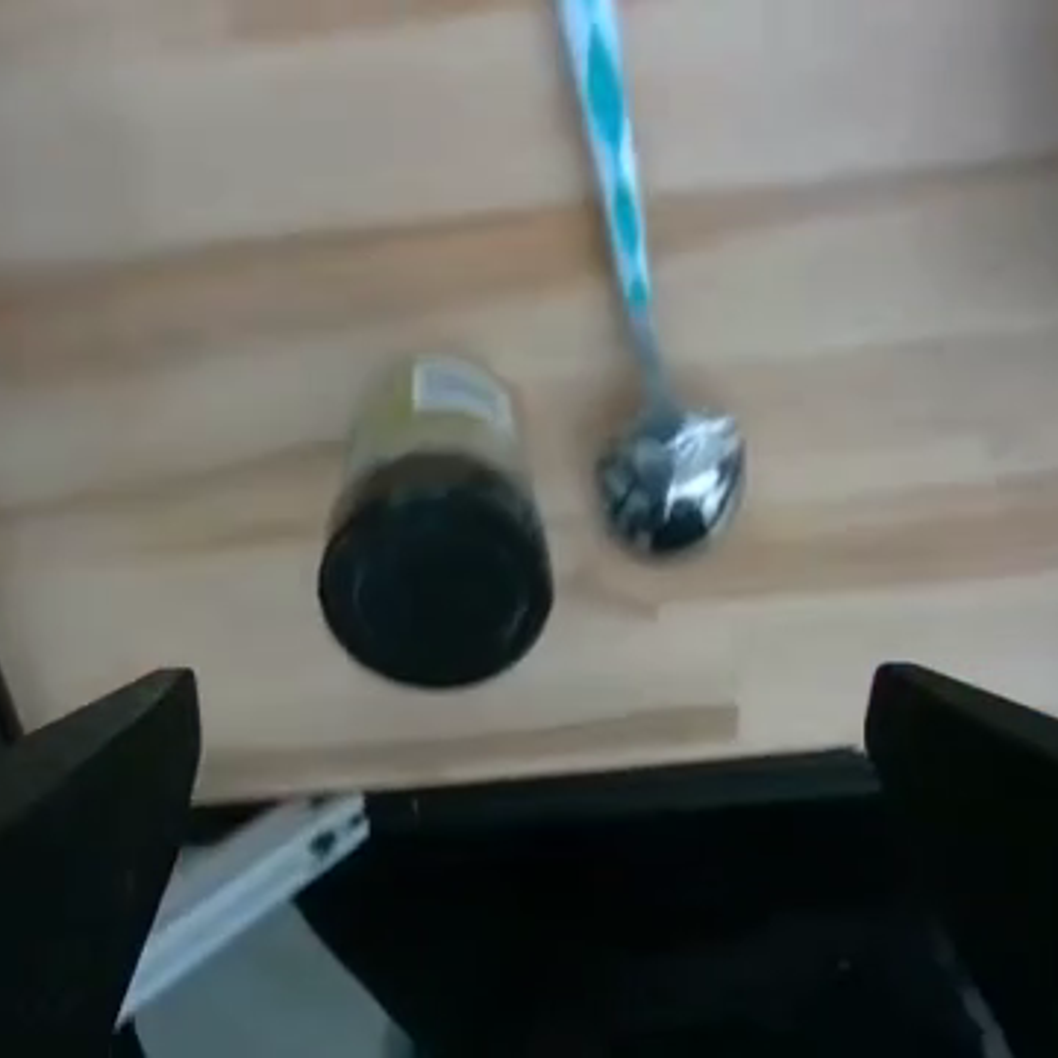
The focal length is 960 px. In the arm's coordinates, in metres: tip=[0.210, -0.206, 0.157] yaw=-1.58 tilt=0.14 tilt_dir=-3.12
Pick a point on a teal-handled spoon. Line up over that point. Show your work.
Teal-handled spoon: pixel (668, 480)
Where the gripper would land: (485, 313)
Gap right in the image ≈ 0.053 m
Gap up in the image ≈ -0.047 m
Image right, in the arm's axes = (cos(yaw), sin(yaw)) = (cos(-1.58), sin(-1.58)) = (-0.009, -1.000)
Image up, in the arm's axes = (-sin(yaw), cos(yaw)) = (1.000, -0.009)
Move = gap right · image right + gap up · image up = 0.053 · (-0.009, -1.000) + (-0.047) · (1.000, -0.009) = (-0.047, -0.053) m
New position = tip + move = (0.210, -0.206) + (-0.047, -0.053) = (0.163, -0.259) m
Length of the move = √((-0.047)² + (-0.053)²) = 0.071 m
Lined up already (within 0.02 m)? 0.071 ≥ 0.02, so no
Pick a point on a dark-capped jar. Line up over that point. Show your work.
Dark-capped jar: pixel (439, 553)
Where the gripper would land: (485, 313)
Gap right in the image ≈ -0.013 m
Gap up in the image ≈ -0.017 m
Image right, in the arm's axes = (cos(yaw), sin(yaw)) = (cos(-1.58), sin(-1.58)) = (-0.009, -1.000)
Image up, in the arm's axes = (-sin(yaw), cos(yaw)) = (1.000, -0.009)
Move = gap right · image right + gap up · image up = -0.013 · (-0.009, -1.000) + (-0.017) · (1.000, -0.009) = (-0.017, 0.013) m
New position = tip + move = (0.210, -0.206) + (-0.017, 0.013) = (0.193, -0.193) m
Length of the move = √((-0.017)² + 0.013²) = 0.021 m
Lined up already (within 0.02 m)? 0.021 ≥ 0.02, so no
